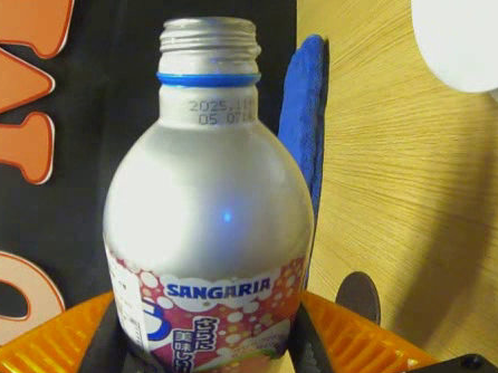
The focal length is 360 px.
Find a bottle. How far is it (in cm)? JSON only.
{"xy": [206, 202], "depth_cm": 8.7}
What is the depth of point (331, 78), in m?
0.391
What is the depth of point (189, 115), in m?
0.094
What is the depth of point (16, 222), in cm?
50.1
